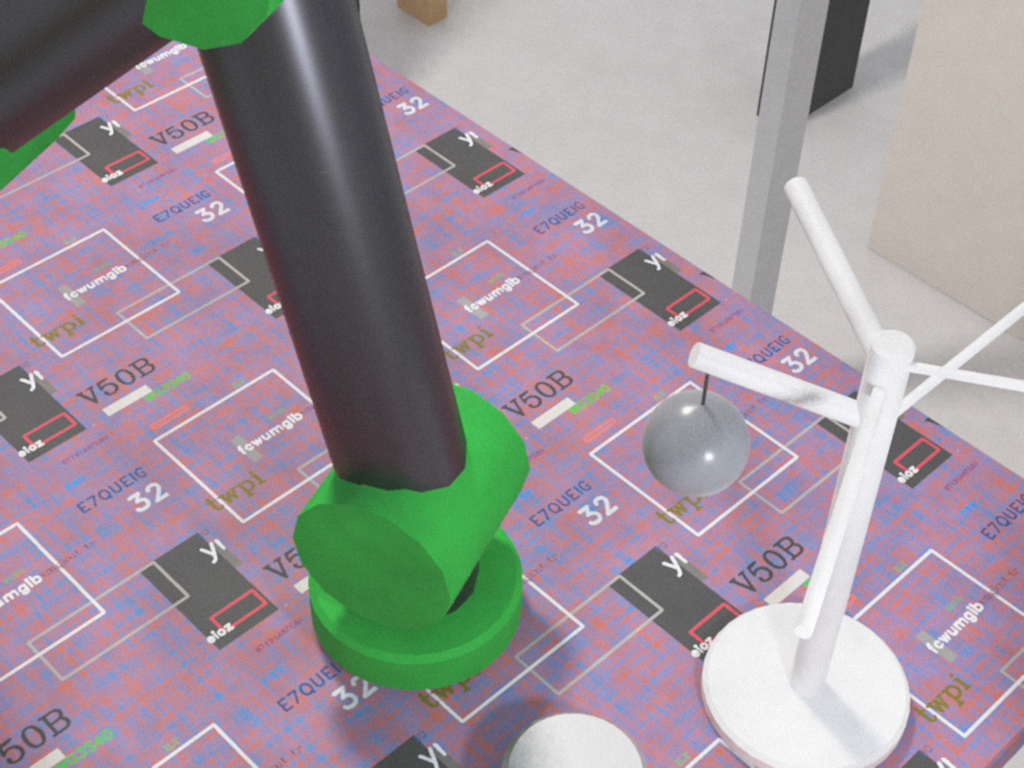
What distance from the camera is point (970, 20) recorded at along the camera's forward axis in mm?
2386

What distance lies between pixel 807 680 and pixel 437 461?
265mm

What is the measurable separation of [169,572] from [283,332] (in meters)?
0.236

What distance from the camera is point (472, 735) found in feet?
3.333

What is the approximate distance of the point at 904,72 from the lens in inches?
122.86

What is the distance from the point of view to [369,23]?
10.467 ft

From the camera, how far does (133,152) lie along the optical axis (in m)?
1.412

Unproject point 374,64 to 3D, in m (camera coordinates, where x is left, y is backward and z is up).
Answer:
(0.124, -1.512, 0.287)

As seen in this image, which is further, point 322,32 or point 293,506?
point 293,506

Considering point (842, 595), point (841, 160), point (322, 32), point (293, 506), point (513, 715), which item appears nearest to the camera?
point (322, 32)

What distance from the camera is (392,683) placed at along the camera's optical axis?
103.0cm

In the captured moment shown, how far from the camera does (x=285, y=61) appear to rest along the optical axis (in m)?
0.778

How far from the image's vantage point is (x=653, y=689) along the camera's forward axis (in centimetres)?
104.3

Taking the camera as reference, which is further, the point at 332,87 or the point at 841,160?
the point at 841,160

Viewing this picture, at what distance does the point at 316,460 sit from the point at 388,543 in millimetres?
232

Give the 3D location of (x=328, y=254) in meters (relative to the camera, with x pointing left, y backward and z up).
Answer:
(0.092, -0.847, 0.065)

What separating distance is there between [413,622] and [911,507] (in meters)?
0.374

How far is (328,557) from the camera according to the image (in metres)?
0.987

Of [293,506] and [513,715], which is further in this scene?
[293,506]

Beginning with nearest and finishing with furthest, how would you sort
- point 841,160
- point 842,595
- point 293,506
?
point 842,595, point 293,506, point 841,160

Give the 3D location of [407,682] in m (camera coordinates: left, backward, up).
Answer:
(0.064, -1.028, -0.183)

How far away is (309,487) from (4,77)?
442mm

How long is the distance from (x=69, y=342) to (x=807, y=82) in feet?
3.886
